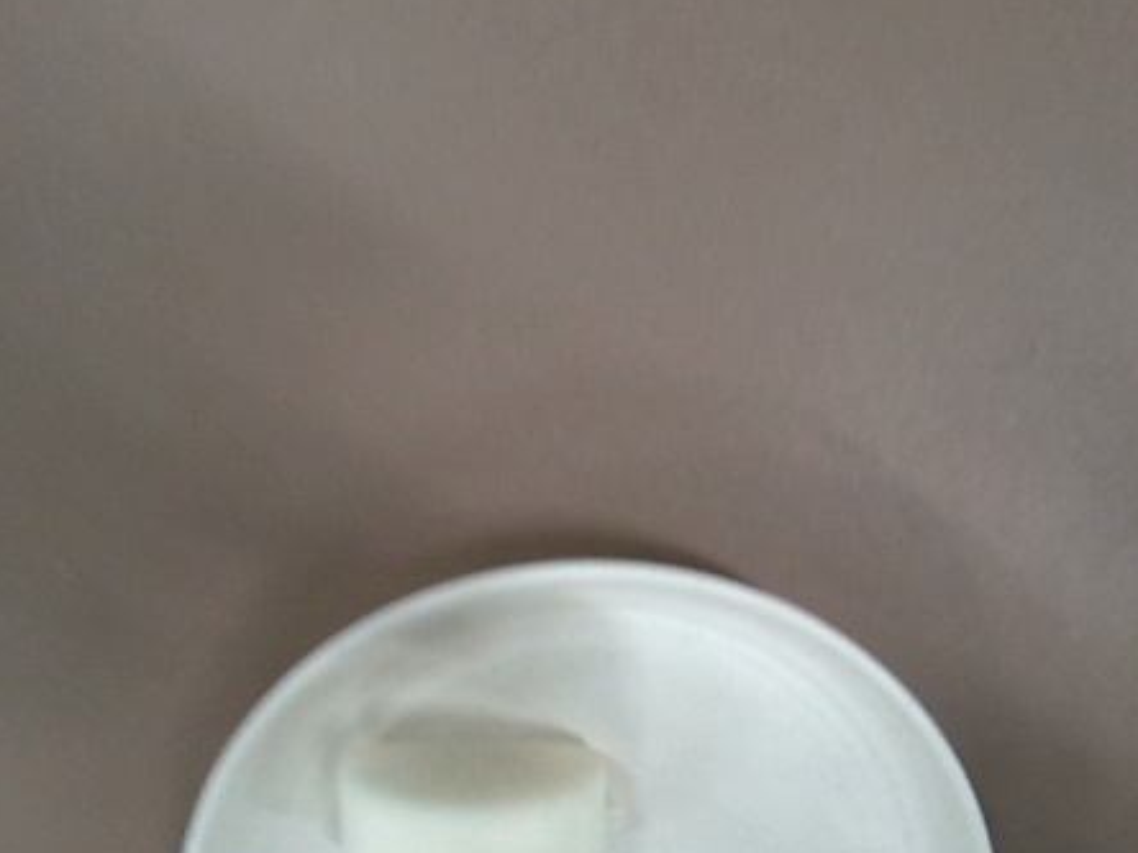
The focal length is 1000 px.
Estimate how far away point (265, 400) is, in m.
0.228
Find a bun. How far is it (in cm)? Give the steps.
Pixel: (478, 820)
Edge pixels: (337, 824), (608, 824)
Size in pixels = 608 - 337 = 271 px
True size ~ 6.6 cm
Depth = focal length * true size / size in pixels = 1000 * 6.6 / 271 = 24.4 cm
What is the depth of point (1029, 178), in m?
0.221
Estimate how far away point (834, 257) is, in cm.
22.4
